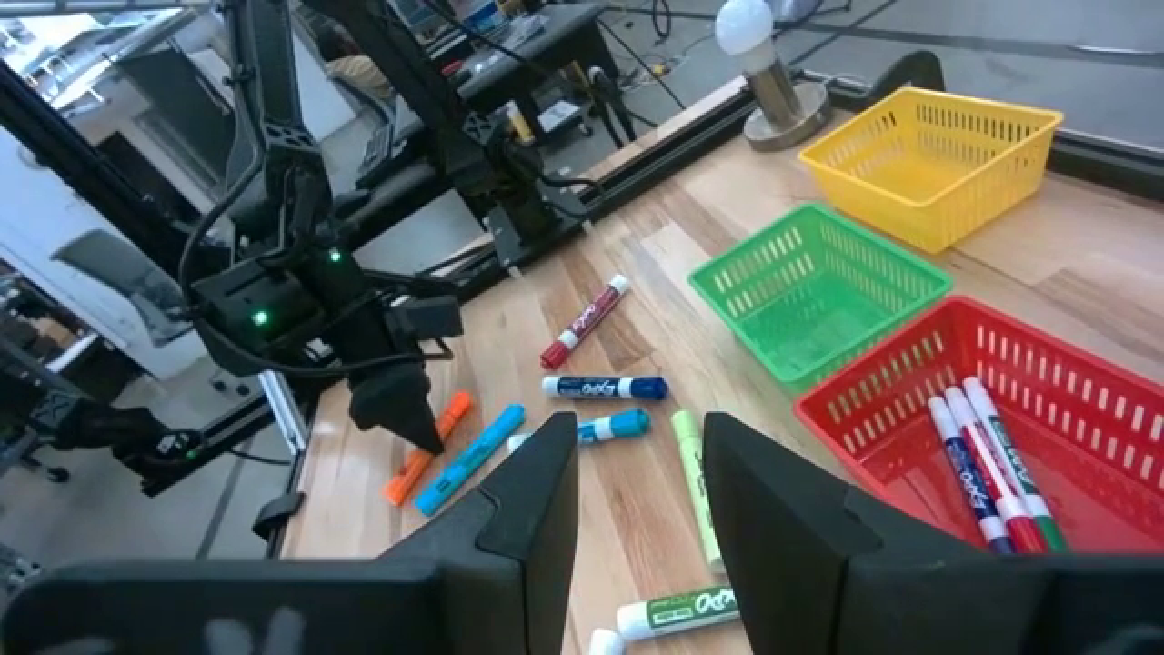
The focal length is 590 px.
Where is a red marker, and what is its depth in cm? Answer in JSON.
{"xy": [604, 302], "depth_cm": 57.9}
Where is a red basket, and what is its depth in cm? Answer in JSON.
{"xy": [1081, 410], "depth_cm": 27.5}
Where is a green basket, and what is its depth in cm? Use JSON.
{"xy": [813, 288], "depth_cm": 46.4}
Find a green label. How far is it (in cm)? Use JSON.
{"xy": [701, 606], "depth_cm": 30.7}
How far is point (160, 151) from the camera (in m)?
3.39
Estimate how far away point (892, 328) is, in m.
0.33
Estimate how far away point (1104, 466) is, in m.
0.28
